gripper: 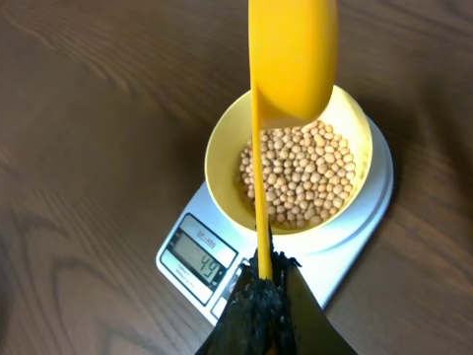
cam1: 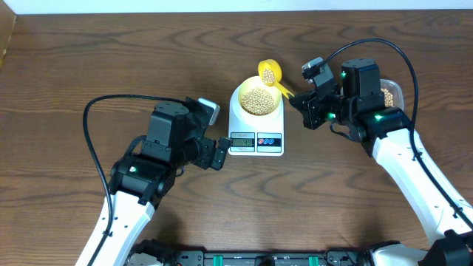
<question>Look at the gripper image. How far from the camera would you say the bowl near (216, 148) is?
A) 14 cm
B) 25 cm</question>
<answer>B)</answer>
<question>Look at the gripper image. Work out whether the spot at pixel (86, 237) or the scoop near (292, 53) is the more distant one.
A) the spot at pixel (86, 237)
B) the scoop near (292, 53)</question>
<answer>A)</answer>
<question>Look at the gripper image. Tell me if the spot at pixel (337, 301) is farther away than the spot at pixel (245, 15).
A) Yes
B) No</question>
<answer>B)</answer>
